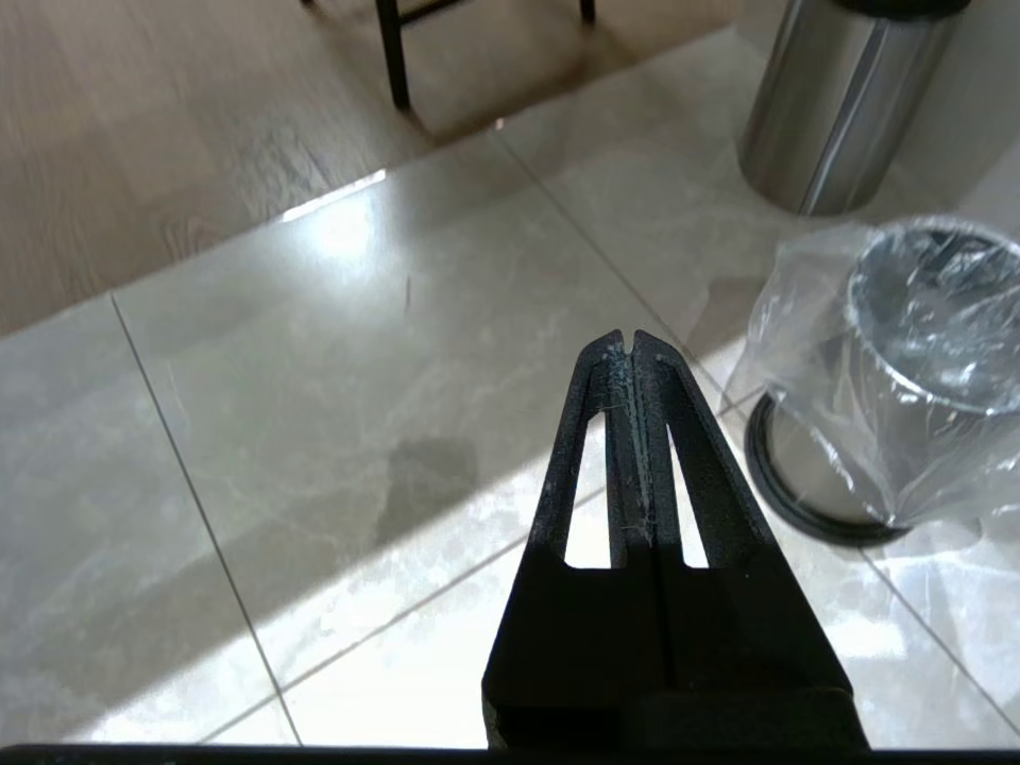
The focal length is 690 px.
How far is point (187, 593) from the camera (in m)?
0.78
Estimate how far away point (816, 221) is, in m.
1.07
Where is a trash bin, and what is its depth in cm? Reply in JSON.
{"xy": [859, 49], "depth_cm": 84.0}
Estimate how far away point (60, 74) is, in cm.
124.6
